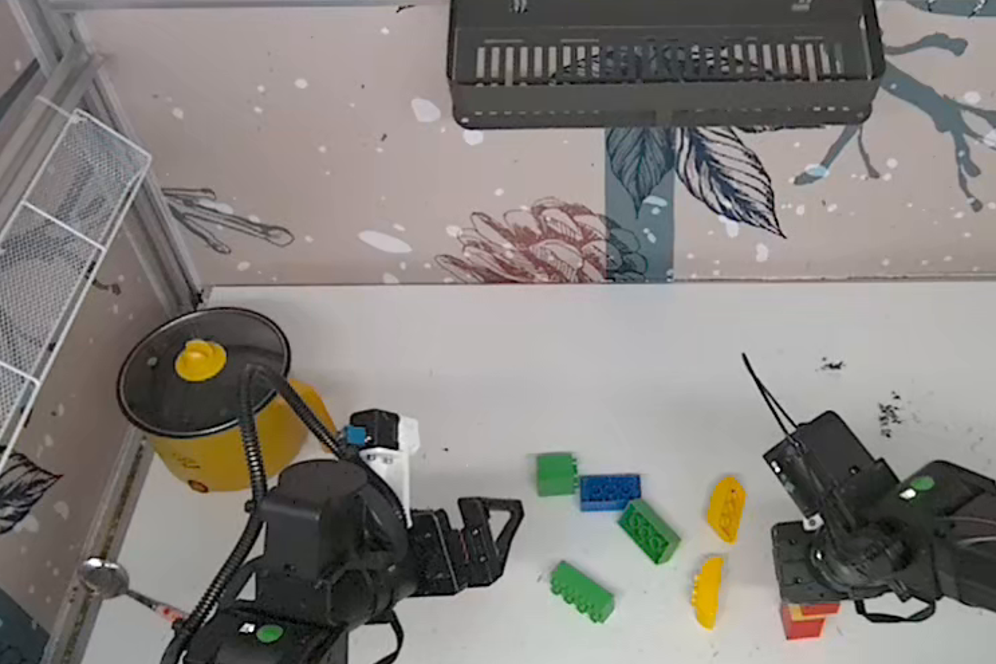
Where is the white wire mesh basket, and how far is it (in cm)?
(86, 185), 108.1 cm
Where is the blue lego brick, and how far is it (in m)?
(598, 492), 1.015 m
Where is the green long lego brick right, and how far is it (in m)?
(650, 534), 0.979 m
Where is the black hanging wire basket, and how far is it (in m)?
(804, 51), 0.954 m
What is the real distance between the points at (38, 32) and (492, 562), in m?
0.71
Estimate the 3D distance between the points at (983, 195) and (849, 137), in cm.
19.4
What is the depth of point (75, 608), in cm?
101.4
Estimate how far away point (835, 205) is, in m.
1.20
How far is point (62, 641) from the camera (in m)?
0.99
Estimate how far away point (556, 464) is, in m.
1.03
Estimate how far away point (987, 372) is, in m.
1.16
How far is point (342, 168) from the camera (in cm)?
115.0
